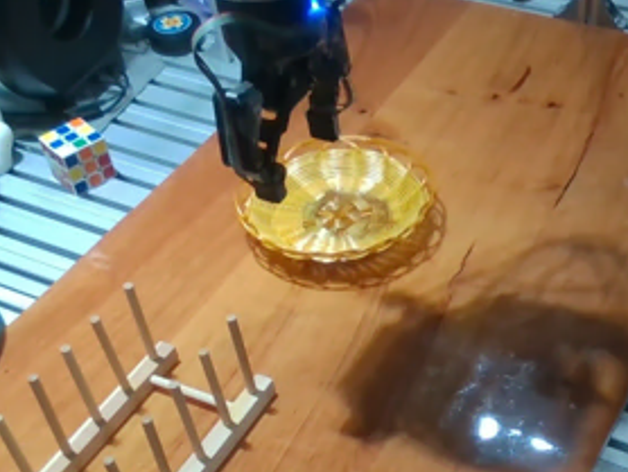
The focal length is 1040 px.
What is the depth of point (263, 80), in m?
0.733
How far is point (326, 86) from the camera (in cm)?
79.9
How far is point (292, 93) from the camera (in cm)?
75.4
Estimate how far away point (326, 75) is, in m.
0.793
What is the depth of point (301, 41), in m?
0.718
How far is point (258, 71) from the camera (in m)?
0.729
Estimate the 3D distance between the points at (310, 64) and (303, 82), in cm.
1.8
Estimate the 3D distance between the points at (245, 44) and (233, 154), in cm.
8.0
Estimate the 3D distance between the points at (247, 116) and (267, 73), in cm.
3.6
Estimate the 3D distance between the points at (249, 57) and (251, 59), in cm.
0.2
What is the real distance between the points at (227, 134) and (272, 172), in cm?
5.2
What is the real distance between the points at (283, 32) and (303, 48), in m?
0.020
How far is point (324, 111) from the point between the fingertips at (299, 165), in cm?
4.9
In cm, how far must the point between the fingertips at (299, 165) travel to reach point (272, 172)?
5.8
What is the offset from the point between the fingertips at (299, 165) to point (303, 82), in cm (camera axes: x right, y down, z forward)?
1.1, -5.1, -5.6
